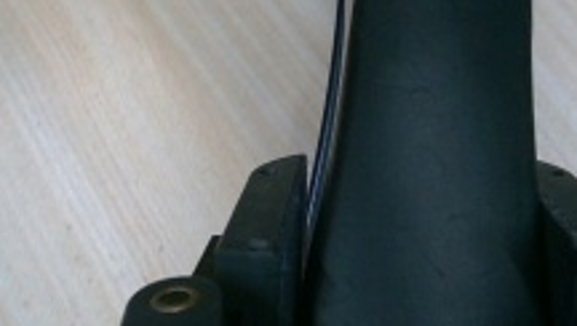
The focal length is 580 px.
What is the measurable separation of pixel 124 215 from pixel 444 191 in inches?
4.87

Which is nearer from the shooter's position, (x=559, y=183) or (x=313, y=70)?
(x=559, y=183)

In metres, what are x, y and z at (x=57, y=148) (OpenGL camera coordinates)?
(-0.070, 0.004, -0.187)

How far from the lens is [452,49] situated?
84 mm

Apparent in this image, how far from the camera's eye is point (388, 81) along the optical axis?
3.34 inches

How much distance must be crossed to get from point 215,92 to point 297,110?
0.027m

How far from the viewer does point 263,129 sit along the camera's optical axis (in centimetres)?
18.3

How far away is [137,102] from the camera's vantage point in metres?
0.188

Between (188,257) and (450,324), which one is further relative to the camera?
(188,257)

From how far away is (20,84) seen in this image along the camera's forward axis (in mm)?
192

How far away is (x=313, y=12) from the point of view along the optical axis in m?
0.190

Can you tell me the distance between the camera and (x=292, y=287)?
0.082 meters

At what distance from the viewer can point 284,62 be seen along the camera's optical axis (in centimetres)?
18.7

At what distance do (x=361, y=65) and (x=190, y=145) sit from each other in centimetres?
10.5

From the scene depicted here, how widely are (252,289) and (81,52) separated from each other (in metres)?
0.142

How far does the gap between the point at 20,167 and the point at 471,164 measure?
15.0cm

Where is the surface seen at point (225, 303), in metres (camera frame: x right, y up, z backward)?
(-0.008, -0.018, -0.075)

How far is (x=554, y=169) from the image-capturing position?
0.096m

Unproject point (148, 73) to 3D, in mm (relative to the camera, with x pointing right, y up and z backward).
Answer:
(-44, 28, -190)

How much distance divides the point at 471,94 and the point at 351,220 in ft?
0.084

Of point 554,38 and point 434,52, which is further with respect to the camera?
point 554,38

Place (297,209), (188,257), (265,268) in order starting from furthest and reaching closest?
1. (188,257)
2. (297,209)
3. (265,268)

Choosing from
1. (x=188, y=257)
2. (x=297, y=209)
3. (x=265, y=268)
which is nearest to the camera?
(x=265, y=268)
